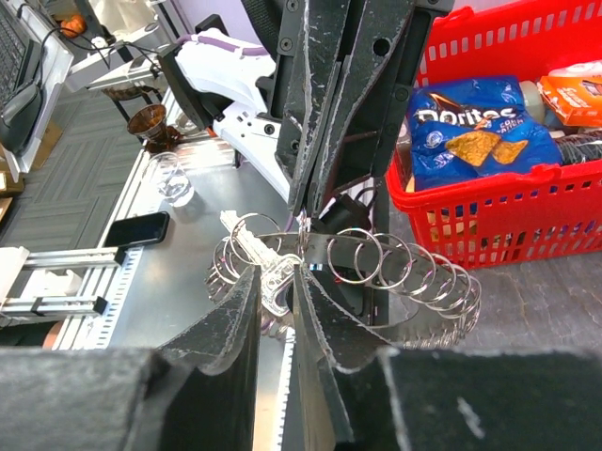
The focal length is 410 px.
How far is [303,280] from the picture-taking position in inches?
5.02

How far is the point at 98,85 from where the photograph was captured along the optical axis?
129.7 centimetres

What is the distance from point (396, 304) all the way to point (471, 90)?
1.108 feet

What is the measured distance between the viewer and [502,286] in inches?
23.35

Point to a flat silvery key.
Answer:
(273, 268)

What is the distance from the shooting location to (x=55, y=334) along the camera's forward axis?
799 mm

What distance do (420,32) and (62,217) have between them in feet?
8.23

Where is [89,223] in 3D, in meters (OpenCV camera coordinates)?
(-1.155, -0.013, 2.158)

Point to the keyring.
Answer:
(399,268)

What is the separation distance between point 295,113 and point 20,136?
0.51 m

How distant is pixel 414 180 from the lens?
1.813 ft

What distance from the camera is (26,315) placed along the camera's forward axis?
31.41 inches

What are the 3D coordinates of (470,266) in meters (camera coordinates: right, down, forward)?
(0.247, 0.060, 0.602)

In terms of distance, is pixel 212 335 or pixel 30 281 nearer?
pixel 212 335

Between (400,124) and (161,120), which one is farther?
(161,120)

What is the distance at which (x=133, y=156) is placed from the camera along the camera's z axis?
2.40 m

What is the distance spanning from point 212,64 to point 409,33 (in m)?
0.29

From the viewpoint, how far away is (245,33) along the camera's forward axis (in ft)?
2.19

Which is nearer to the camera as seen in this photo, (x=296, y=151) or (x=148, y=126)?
(x=296, y=151)
